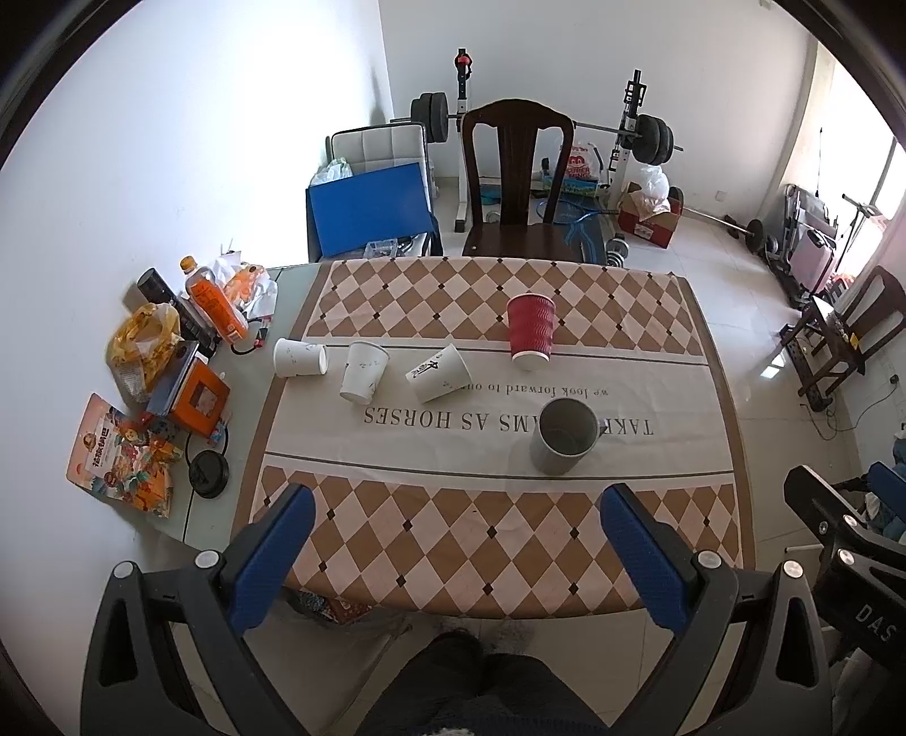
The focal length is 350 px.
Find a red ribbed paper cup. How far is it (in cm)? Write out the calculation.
Pixel: (531, 333)
Edges: (530, 292), (530, 369)
Size in the image = 369 − 292 = 77 px
Real size ≈ 13.2 cm
Depth = focal length × real size ÷ size in the image = 350 × 13.2 ÷ 77 = 60.0 cm
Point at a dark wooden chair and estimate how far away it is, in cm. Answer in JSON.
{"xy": [513, 187], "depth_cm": 122.9}
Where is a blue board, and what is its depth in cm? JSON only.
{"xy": [368, 218], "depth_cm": 120.2}
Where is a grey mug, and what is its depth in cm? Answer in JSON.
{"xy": [564, 435], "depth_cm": 49.6}
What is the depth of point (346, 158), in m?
1.20
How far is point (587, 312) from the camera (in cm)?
66.4
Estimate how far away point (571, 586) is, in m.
0.41
